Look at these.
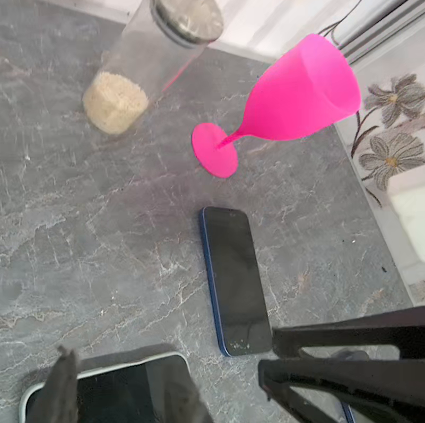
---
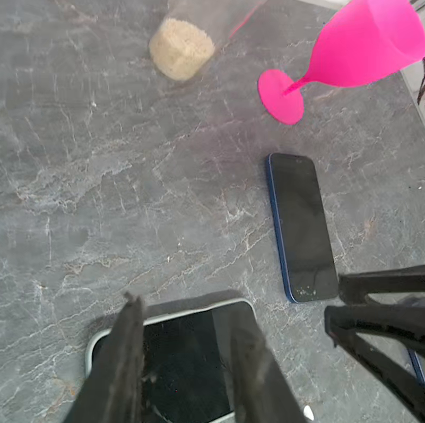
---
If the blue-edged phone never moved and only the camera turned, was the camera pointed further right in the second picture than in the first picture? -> no
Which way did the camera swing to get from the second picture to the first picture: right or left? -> right
